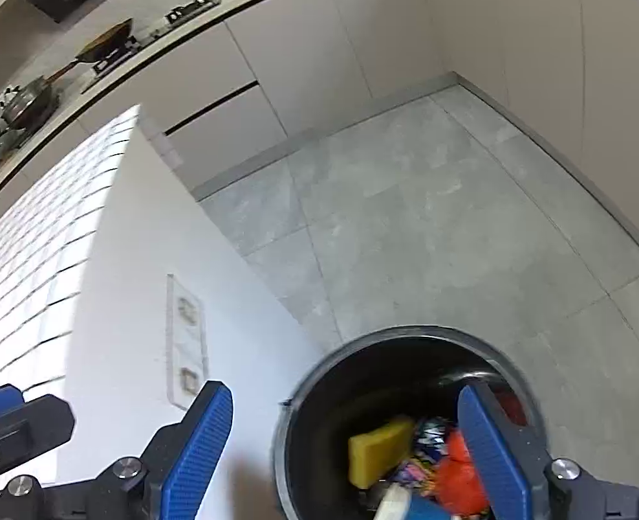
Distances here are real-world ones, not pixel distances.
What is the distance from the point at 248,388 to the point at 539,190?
1.175 m

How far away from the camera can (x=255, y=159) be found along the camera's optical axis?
74.92 inches

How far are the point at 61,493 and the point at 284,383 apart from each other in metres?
0.681

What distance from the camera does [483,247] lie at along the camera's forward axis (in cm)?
118.5

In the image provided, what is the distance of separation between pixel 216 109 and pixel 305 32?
518 millimetres

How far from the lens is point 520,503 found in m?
0.063

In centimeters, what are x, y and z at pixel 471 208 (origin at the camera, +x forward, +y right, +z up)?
(129.6, 52.4, 18.2)

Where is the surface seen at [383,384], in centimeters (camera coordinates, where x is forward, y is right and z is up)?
(42.6, 7.2, -13.9)

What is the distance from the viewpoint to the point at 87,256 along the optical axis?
312 mm

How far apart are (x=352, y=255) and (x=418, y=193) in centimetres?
34.7

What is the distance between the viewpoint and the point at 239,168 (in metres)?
1.923

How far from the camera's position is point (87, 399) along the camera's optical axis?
0.799ft

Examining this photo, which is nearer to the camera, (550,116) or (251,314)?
(251,314)

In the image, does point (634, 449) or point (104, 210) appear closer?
point (104, 210)

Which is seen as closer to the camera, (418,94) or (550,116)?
(550,116)

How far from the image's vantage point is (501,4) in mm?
1012

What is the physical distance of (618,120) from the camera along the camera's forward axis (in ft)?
2.560
